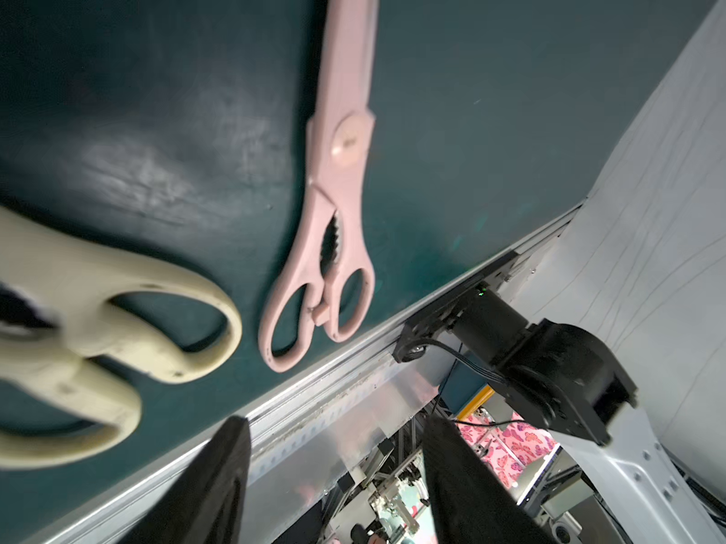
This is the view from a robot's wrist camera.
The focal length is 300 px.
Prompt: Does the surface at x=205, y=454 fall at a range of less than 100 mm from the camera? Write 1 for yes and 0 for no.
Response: 1

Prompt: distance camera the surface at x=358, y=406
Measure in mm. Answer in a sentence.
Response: The surface at x=358, y=406 has a depth from the camera of 357 mm.

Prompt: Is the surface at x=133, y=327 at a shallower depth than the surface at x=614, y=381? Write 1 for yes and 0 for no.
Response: 1

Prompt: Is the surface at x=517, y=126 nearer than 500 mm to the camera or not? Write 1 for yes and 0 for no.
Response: 1

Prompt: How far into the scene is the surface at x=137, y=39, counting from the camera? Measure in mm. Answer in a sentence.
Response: Seen from the camera, the surface at x=137, y=39 lies at a depth of 58 mm.

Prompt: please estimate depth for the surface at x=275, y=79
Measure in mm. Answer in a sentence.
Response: By my estimate, the surface at x=275, y=79 is 82 mm from the camera.

